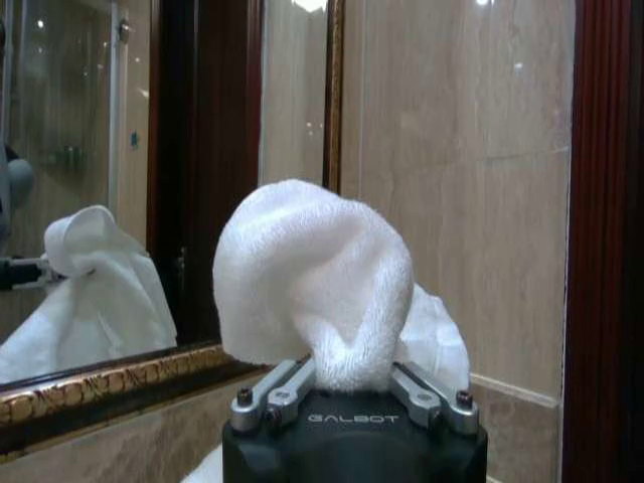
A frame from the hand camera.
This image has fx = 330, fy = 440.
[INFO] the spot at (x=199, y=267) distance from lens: 133.9 cm
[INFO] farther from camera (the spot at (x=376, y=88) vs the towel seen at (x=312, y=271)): The spot at (x=376, y=88)
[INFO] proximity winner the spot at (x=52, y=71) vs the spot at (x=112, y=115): The spot at (x=52, y=71)
